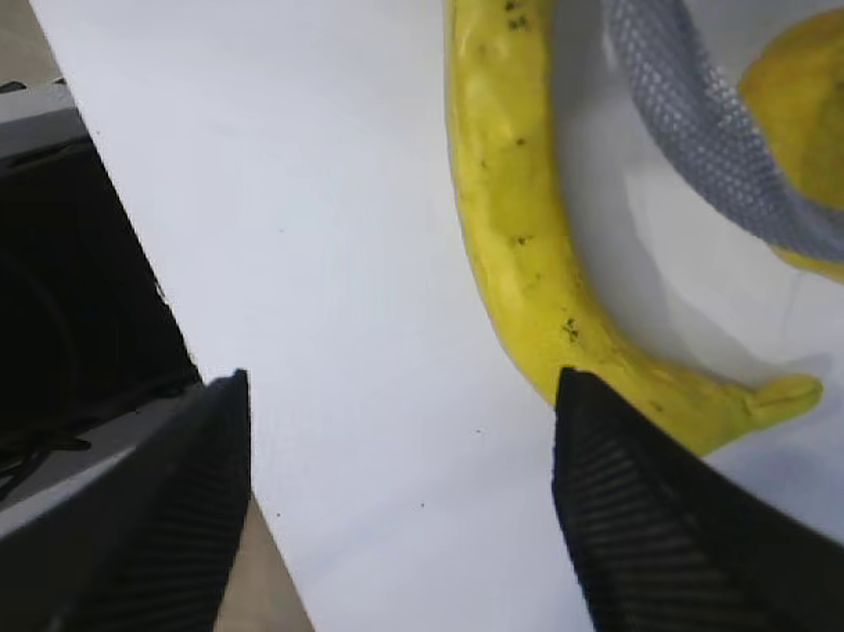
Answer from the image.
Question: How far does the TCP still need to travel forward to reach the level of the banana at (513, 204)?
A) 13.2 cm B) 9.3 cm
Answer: B

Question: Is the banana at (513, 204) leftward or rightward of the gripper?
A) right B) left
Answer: A

